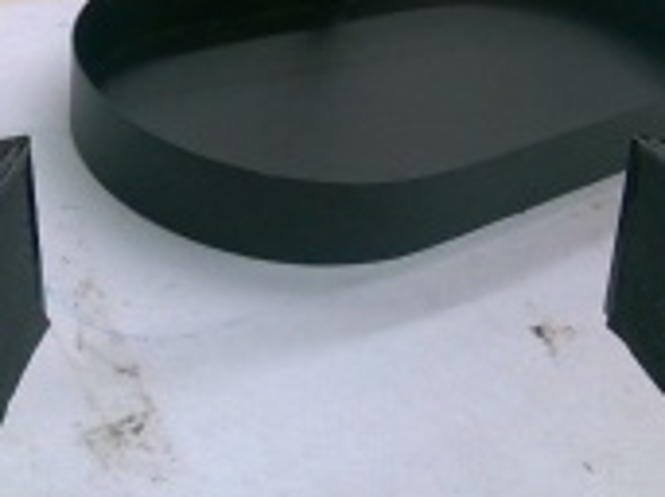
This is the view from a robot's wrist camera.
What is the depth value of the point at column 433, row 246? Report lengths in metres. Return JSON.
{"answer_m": 0.271}

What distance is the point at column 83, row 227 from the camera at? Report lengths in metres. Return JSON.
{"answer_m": 0.247}

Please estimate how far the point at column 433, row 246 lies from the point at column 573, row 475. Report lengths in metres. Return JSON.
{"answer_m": 0.085}

